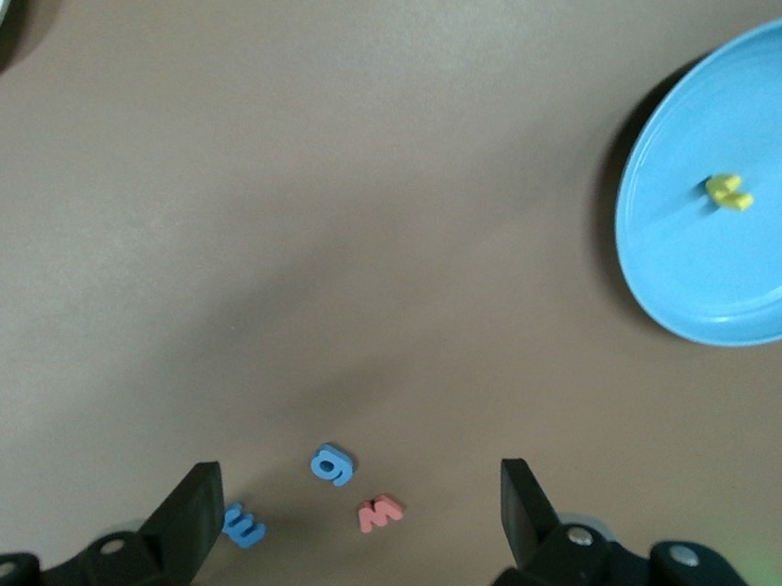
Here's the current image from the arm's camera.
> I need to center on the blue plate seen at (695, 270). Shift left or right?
right
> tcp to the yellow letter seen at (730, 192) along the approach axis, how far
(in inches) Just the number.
5.2
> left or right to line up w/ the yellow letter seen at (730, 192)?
right
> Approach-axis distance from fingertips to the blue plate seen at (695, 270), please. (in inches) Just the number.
6.3
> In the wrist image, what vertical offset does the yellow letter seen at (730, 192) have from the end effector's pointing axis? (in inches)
4.2 up
